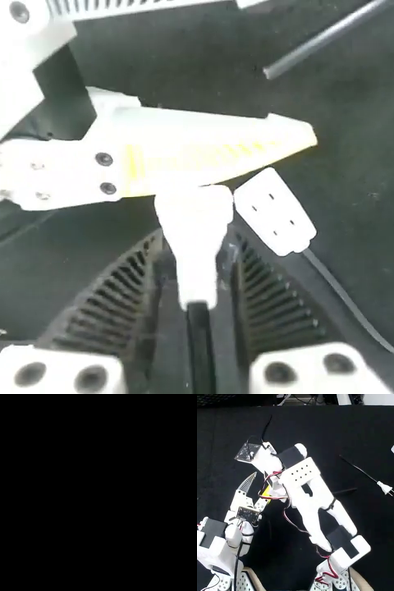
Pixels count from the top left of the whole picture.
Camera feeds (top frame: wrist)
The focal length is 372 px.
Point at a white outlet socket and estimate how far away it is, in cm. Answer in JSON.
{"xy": [276, 212], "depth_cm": 21.7}
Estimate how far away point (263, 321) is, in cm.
9.1
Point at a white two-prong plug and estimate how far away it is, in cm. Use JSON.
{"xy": [194, 226], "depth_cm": 11.5}
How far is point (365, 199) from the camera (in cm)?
23.0
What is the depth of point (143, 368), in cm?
8.7
